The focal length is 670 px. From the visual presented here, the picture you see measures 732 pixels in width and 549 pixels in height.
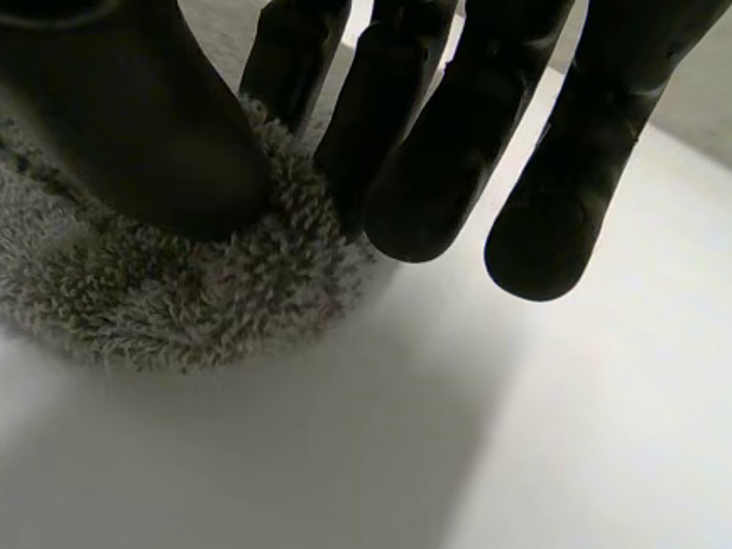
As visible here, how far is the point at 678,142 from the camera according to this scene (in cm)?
61.2

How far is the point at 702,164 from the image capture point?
58.8 cm

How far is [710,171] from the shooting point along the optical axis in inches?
23.06

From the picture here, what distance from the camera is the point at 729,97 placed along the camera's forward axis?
59.6 cm

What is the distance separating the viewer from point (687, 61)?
59.8cm
